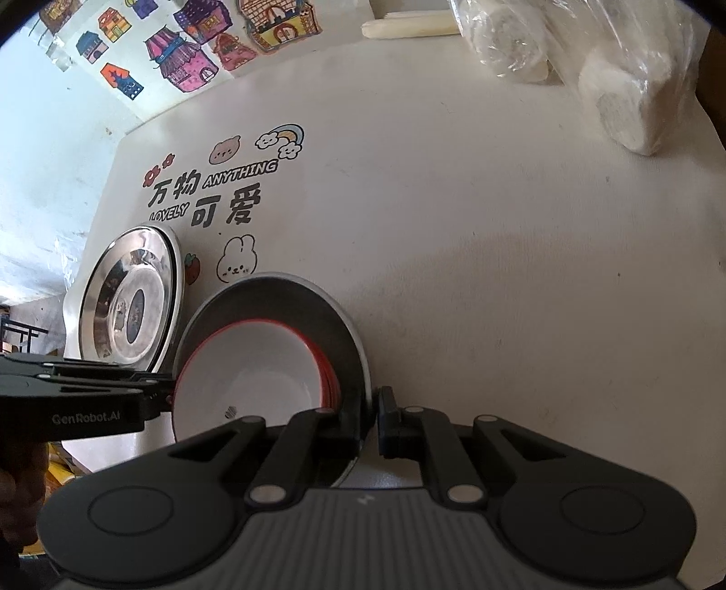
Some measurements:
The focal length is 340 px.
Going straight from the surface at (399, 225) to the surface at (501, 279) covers 0.074 meters.
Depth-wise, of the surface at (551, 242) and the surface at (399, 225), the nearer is the surface at (551, 242).
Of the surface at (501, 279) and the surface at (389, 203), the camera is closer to the surface at (501, 279).
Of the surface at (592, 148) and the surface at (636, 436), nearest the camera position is the surface at (636, 436).
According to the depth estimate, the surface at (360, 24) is 0.253 meters from the camera.
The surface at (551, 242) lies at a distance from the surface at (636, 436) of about 0.130 meters.
